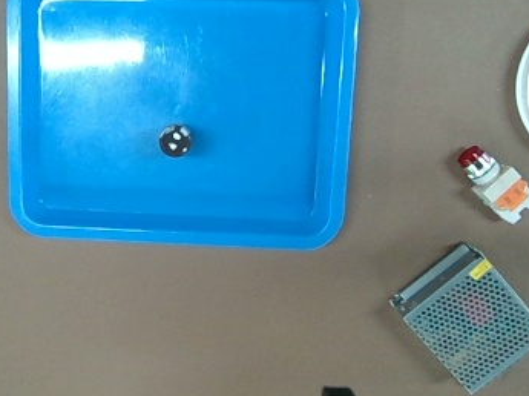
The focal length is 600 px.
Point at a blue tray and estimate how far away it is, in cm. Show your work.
Pixel: (180, 97)
Endpoints: (9, 104), (349, 110)
Span in the image = sqrt((349 - 9)^2 + (110 - 104)^2) = 340 px
Physical span ≈ 33.1 cm
Distance from the camera = focal length * physical span / span in the image = 600 * 33.1 / 340 = 58.4 cm
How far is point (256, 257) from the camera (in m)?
0.624
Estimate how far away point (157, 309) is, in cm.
63.9
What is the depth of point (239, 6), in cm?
58.3
